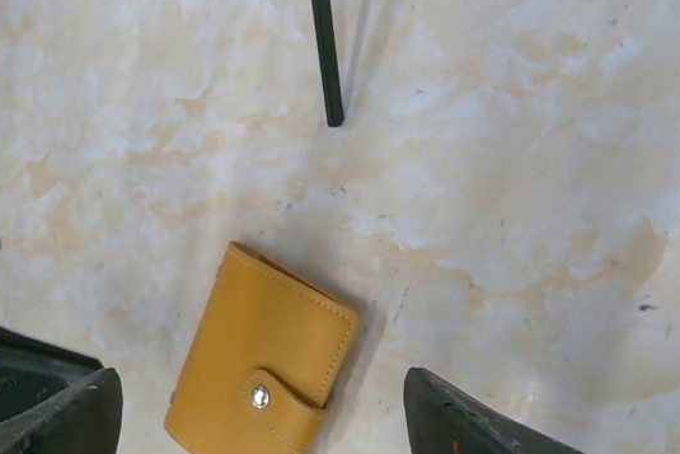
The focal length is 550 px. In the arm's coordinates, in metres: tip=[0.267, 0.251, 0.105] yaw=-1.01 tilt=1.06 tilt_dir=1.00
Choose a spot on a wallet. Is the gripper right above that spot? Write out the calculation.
Wallet: at (244, 417)
Where the gripper would land: (401, 363)
Gap right in the picture ~ -0.071 m
Gap up in the picture ~ -0.028 m
Picture right, in the arm's axes = (cos(yaw), sin(yaw)) = (cos(-1.01), sin(-1.01)) = (0.532, -0.847)
Picture up, in the arm's axes = (-sin(yaw), cos(yaw)) = (0.847, 0.532)
Move = gap right * picture right + gap up * picture up = -0.071 * (0.532, -0.847) + (-0.028) * (0.847, 0.532) = (-0.061, 0.045) m
Goal = tip + move = (0.267, 0.251) + (-0.061, 0.045) = (0.206, 0.296) m
Length of the move = sqrt((-0.061)**2 + 0.045**2) = 0.076 m
Lined up (within 0.02 m)? 0.076 >= 0.02, so no
